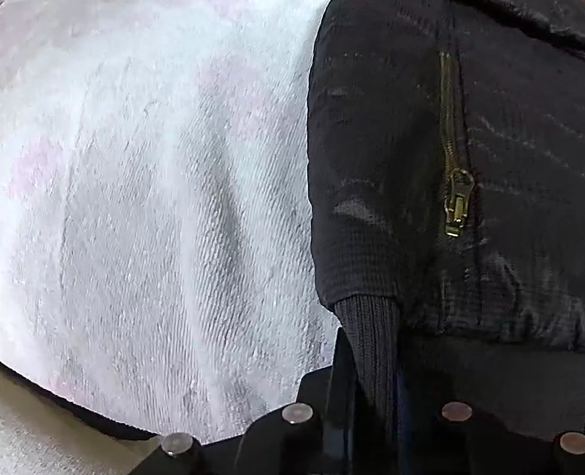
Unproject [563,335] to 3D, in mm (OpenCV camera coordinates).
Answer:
(115, 44, 133)

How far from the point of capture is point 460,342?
130mm

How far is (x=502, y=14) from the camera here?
261 millimetres

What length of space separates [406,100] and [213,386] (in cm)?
15.7

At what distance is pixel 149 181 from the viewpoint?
17.4cm

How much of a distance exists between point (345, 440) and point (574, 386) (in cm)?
12.9

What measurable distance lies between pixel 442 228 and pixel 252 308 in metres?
0.082

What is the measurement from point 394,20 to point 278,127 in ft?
0.364

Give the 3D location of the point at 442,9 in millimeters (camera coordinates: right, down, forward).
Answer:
(108, -180, 246)

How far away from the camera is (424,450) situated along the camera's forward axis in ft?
0.220

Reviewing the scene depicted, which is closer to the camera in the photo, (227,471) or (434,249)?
(227,471)

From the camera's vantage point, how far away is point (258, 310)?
156 mm

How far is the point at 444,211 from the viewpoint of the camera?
0.142 metres

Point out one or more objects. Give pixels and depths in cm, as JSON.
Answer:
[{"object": "black quilted jacket", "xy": [528, 158], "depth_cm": 17.9}, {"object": "brass pocket zipper", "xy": [458, 190], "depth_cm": 15.6}, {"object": "ribbed cuff", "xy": [370, 342], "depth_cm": 10.0}]

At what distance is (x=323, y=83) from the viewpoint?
0.556ft

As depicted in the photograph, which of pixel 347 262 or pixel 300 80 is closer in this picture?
pixel 347 262

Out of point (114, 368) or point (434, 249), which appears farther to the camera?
point (114, 368)

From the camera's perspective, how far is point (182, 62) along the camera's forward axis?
0.681ft
